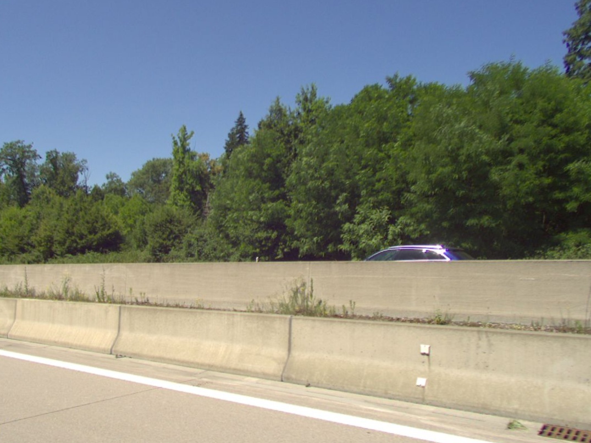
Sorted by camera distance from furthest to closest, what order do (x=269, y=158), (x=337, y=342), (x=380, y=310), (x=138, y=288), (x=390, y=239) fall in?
(x=269, y=158)
(x=390, y=239)
(x=138, y=288)
(x=380, y=310)
(x=337, y=342)

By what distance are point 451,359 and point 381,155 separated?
1067 inches

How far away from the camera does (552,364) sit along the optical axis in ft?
18.9

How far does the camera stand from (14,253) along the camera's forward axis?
180ft

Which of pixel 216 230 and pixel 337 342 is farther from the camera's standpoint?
pixel 216 230

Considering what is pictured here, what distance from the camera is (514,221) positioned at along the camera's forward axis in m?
30.1

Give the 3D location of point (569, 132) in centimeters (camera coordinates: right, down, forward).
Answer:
(1323, -416, 3031)

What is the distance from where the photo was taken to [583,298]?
7785mm

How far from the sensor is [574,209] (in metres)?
32.2

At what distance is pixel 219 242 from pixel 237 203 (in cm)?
461

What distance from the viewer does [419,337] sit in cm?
644

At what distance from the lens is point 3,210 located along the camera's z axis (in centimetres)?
6589

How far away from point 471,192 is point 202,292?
2143 centimetres

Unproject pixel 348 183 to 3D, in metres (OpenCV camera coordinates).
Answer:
(2.84, -2.03, 32.38)

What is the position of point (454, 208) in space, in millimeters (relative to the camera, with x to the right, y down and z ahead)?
(7690, -562, 29200)

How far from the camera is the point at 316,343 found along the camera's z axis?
7.08 metres

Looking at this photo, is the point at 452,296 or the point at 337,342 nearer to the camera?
the point at 337,342

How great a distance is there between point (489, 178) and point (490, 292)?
2242 cm

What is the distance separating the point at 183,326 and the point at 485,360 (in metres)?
4.31

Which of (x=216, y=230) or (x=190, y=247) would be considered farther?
(x=216, y=230)

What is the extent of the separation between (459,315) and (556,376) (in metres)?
2.79

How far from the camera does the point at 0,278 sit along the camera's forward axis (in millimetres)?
15505

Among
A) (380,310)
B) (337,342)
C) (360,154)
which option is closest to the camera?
(337,342)
